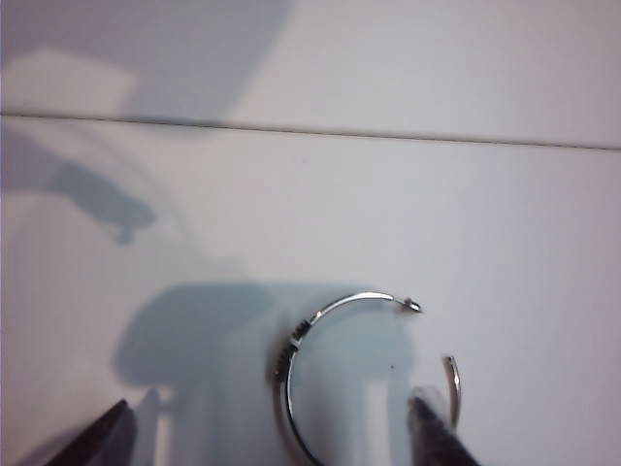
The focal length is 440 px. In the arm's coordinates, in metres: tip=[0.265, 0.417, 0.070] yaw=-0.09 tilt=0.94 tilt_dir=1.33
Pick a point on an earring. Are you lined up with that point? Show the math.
Earring: at (335, 373)
Spot straight below the gripper: (262, 403)
Error right in the image ≈ 0.020 m
Error up in the image ≈ 0.009 m
Image right, in the arm's axes = (cos(yaw), sin(yaw)) = (cos(-0.09), sin(-0.09)) = (0.996, -0.090)
Image up, in the arm's axes = (-sin(yaw), cos(yaw)) = (0.090, 0.996)
Move = error right × image right + error up × image up = 0.020 × (0.996, -0.090) + 0.009 × (0.090, 0.996) = (0.021, 0.007) m
Goal = tip + move = (0.265, 0.417) + (0.021, 0.007) = (0.286, 0.424) m
Distance to move = √(0.021² + 0.007²) = 0.022 m
Lined up (within 0.02 m)? 0.022 ≥ 0.02, so no
